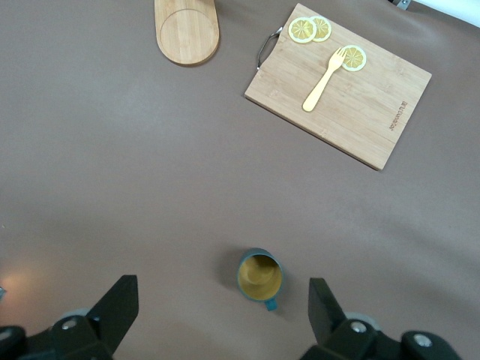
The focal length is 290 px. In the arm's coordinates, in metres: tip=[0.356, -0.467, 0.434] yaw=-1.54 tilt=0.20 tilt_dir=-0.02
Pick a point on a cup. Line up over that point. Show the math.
Cup: pixel (260, 273)
Going straight down, the gripper lands at: (236, 237)
Offset right in the image ≈ 0.047 m
Offset up in the image ≈ -0.068 m
Image right, in the arm's axes = (cos(yaw), sin(yaw)) = (cos(-1.54), sin(-1.54)) = (0.031, -1.000)
Image up, in the arm's axes = (-sin(yaw), cos(yaw)) = (1.000, 0.031)
Move = offset right × image right + offset up × image up = 0.047 × (0.031, -1.000) + (-0.068) × (1.000, 0.031) = (-0.067, -0.049) m
Goal = tip + move = (0.356, -0.467) + (-0.067, -0.049) = (0.289, -0.516) m
Length of the move = √((-0.067)² + (-0.049)²) = 0.083 m
Lined up before the move (within 0.02 m)? 0.083 ≥ 0.02, so no
